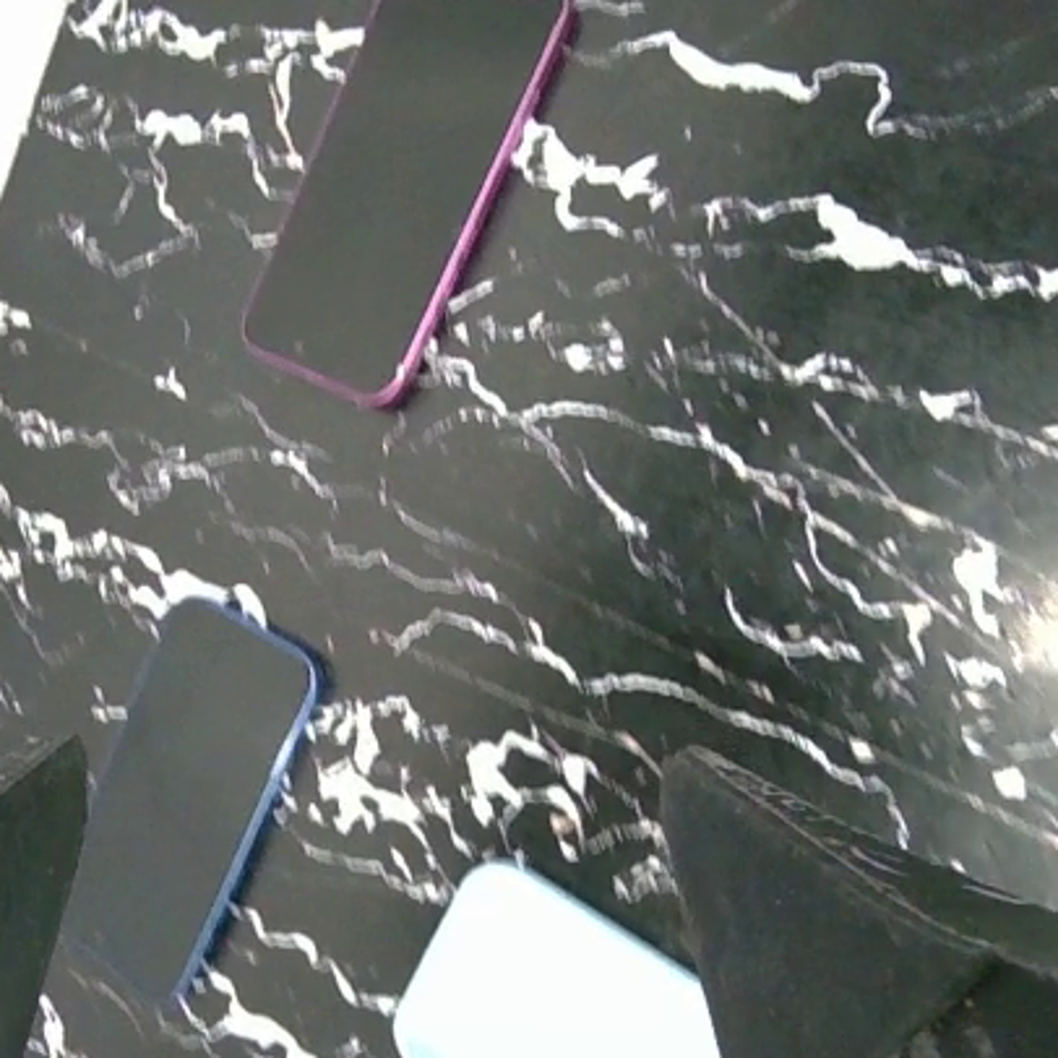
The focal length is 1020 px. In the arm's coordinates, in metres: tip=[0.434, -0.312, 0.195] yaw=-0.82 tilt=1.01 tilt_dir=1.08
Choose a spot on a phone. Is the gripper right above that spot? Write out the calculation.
Phone: at (444, 79)
Where the gripper would land: (650, 736)
Error right in the picture ≈ -0.064 m
Error up in the picture ≈ 0.223 m
Picture right, in the arm's axes = (cos(yaw), sin(yaw)) = (cos(-0.82), sin(-0.82)) = (0.682, -0.731)
Picture up, in the arm's axes = (-sin(yaw), cos(yaw)) = (0.731, 0.682)
Move = error right × picture right + error up × picture up = -0.064 × (0.682, -0.731) + 0.223 × (0.731, 0.682) = (0.119, 0.199) m
Goal = tip + move = (0.434, -0.312) + (0.119, 0.199) = (0.553, -0.113) m
Distance to move = √(0.119² + 0.199²) = 0.232 m
Lined up (within 0.02 m)? 0.232 ≥ 0.02, so no
